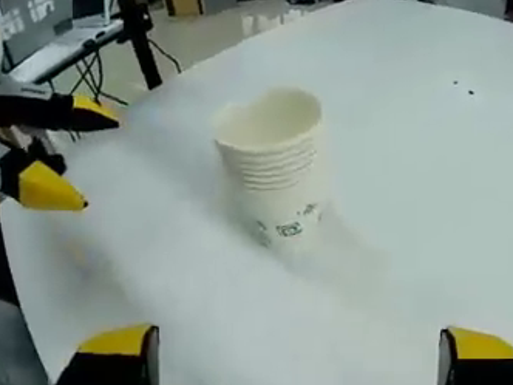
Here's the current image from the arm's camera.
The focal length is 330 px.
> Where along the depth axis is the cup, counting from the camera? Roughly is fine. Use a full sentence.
The scene depth at the cup is 18 centimetres.
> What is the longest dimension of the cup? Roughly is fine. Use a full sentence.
Along its longest axis, the cup measures 12 centimetres.
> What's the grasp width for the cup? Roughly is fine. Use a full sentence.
A gripper closing on the cup needs an opening of about 6 centimetres.
